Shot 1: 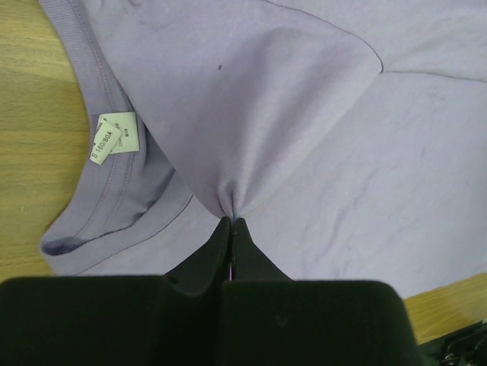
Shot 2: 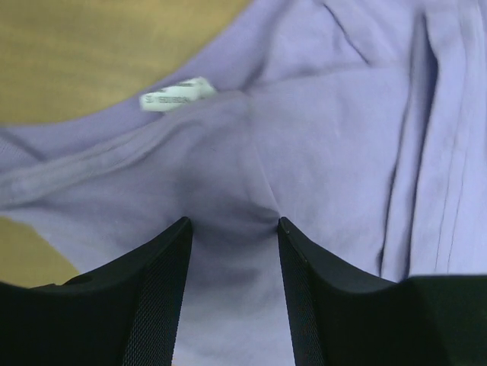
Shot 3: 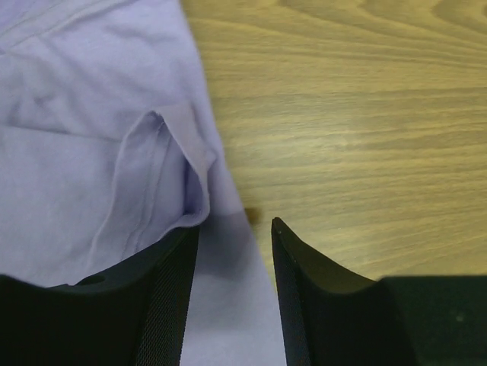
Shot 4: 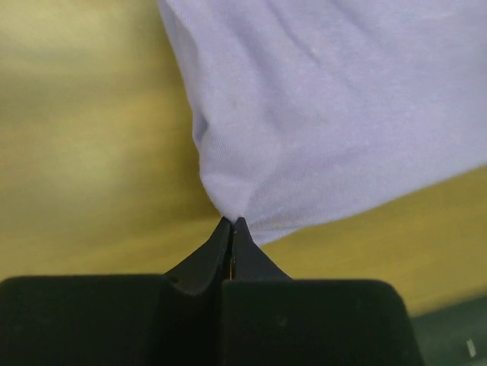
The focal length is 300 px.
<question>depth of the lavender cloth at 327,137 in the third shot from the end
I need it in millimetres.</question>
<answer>151 mm</answer>
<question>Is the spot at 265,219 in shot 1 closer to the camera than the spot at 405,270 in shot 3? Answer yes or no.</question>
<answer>no</answer>
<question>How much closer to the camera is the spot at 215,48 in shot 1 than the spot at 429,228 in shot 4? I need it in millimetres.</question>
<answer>33 mm</answer>
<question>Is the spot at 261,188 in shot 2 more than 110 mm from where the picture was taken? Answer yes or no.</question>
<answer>yes</answer>
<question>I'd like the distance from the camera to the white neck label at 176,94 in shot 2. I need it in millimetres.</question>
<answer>137 mm</answer>
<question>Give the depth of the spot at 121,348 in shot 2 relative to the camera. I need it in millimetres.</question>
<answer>69 mm</answer>
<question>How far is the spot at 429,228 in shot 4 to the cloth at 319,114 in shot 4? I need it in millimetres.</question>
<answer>141 mm</answer>
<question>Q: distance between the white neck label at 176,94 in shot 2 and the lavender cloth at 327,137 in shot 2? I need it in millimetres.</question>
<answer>77 mm</answer>
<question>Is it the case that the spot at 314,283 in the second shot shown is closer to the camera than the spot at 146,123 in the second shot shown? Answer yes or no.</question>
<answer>yes</answer>
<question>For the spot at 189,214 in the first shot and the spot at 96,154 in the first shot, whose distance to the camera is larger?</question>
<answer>the spot at 189,214 in the first shot</answer>
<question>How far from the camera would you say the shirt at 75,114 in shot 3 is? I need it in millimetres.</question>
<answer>128 mm</answer>
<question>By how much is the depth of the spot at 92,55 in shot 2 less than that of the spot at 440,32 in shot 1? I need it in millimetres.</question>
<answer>161 mm</answer>
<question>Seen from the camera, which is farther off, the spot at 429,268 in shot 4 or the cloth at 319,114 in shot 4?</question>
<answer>the spot at 429,268 in shot 4</answer>
